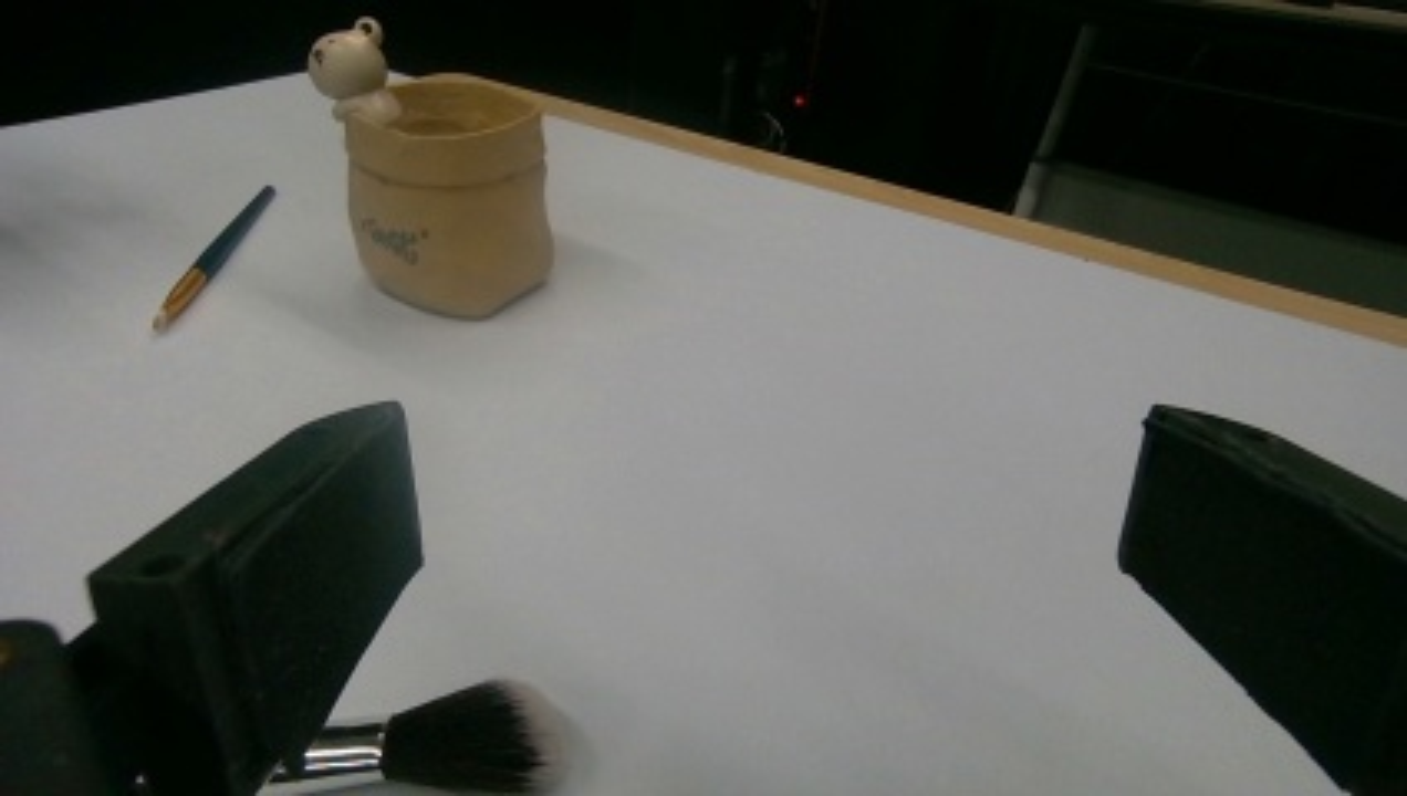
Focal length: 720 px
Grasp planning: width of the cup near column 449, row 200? 7.7 cm.
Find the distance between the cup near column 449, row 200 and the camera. 26.8 cm.
